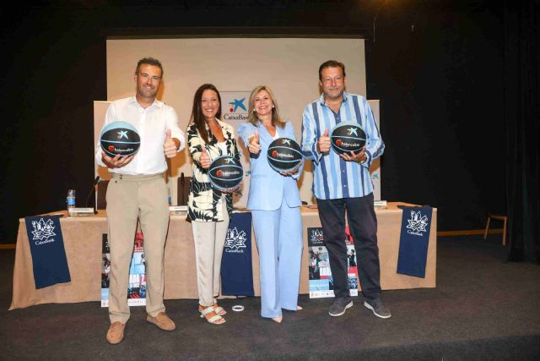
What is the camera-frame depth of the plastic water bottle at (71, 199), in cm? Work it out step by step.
Opposite edges: (71, 189), (70, 208)
Actual span across the line of sight ~ 19.0 cm
Span in pixels = sqrt((71 - 70)**2 + (208 - 189)**2) = 19 px
Focal length ~ 360 px
Distance from the camera = focal length * actual span / span in pixels = 360 * 19.0 / 19 = 360.0 cm
